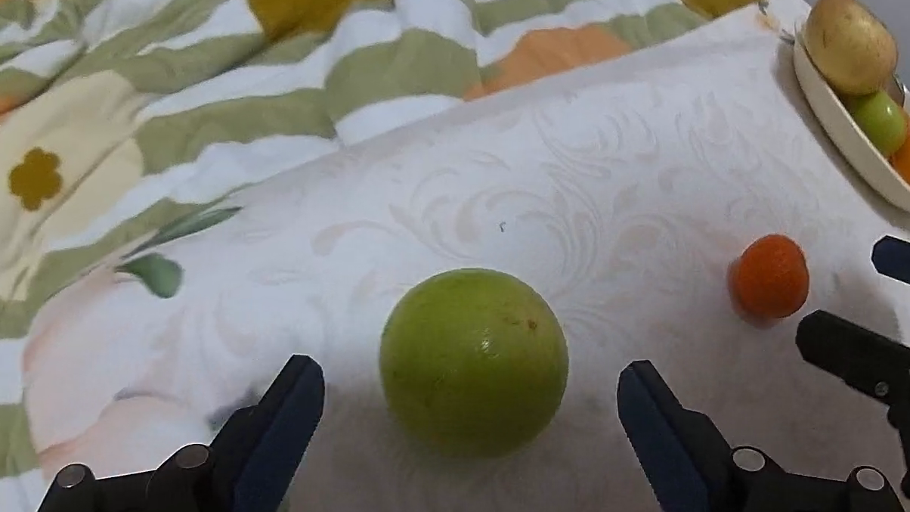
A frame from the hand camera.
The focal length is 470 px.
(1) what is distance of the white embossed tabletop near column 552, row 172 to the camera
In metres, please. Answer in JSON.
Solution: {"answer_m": 0.20}
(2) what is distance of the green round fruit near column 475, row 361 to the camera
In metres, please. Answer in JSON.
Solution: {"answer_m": 0.11}
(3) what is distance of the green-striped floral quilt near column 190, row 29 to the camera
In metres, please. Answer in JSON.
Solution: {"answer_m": 0.43}
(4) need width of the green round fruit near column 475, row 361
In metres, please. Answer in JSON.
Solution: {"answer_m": 0.05}
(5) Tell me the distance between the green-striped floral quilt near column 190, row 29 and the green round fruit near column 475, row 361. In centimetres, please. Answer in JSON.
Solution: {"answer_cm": 54}
